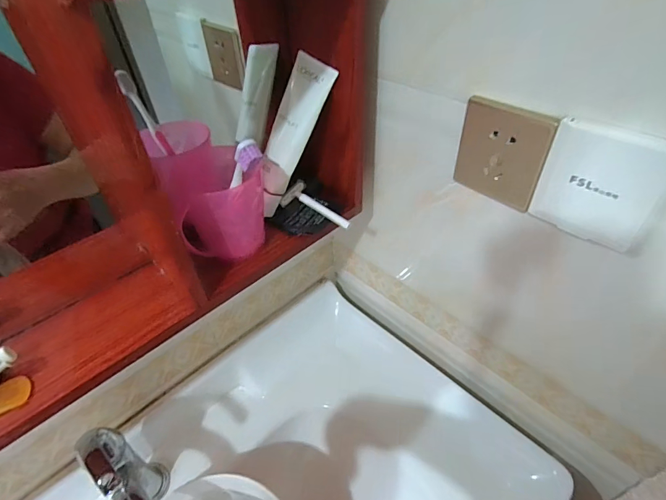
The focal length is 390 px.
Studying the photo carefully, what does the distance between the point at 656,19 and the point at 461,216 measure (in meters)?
0.408

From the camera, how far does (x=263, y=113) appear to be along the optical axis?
46.7 cm

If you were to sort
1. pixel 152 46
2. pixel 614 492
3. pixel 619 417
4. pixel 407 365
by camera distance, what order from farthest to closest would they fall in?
pixel 152 46 → pixel 407 365 → pixel 614 492 → pixel 619 417

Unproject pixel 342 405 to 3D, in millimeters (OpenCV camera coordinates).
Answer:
(17, 265, 658)

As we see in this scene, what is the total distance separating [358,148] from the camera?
45.1 centimetres

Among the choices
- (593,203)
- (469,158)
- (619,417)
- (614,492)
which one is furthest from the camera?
(614,492)

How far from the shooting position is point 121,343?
0.360m

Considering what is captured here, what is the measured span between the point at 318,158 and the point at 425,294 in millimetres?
257

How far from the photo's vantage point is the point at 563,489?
1.588ft

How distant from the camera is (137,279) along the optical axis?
41.4 cm

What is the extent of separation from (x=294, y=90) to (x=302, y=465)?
1.831 ft

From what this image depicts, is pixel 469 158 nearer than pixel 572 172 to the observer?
No

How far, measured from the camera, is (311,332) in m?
0.690

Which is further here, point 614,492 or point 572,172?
point 614,492

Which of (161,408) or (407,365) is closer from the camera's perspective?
(161,408)

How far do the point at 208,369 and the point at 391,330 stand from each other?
1.026 ft

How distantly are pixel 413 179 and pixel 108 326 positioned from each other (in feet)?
1.227

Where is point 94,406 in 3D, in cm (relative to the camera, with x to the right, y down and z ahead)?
(-30.6, 20.2, 49.7)

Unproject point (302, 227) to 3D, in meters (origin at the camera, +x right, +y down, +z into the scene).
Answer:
(-0.037, -0.027, 0.465)

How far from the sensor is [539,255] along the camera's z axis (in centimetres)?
39.7

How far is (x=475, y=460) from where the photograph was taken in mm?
561

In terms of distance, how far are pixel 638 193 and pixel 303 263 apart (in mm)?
473

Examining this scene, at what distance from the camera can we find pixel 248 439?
1.932 feet
